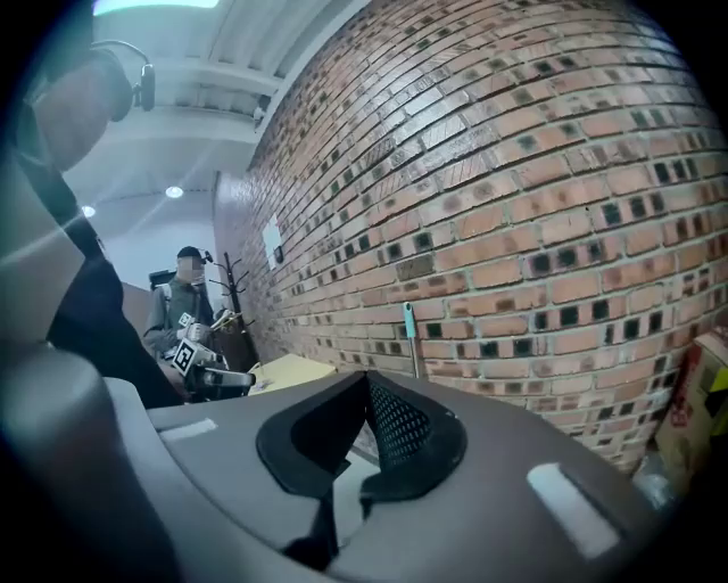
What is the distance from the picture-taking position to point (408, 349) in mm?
516

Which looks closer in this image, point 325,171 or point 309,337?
point 325,171

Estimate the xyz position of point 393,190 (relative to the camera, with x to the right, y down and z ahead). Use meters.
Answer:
(0.076, -0.278, 0.445)

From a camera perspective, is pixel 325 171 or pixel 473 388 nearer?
pixel 473 388

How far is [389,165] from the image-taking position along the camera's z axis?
0.431 metres

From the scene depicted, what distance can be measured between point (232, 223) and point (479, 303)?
9.523 feet

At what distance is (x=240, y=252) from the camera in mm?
1806

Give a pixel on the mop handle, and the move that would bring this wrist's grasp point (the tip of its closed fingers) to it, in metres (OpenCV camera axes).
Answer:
(411, 337), offset (0.135, 0.085, 0.361)

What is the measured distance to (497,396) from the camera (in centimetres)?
35.0

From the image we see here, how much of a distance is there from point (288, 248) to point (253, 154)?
1221mm

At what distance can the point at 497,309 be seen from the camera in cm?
33.5

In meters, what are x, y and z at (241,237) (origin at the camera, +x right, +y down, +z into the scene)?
(-1.422, -0.590, 1.672)

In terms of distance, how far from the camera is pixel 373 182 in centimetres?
47.8

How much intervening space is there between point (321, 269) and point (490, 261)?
0.622 meters

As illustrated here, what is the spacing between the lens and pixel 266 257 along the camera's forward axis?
117.8cm

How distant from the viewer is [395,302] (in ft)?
1.697

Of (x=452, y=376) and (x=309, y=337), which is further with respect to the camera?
(x=309, y=337)

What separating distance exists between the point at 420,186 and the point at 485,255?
236 millimetres
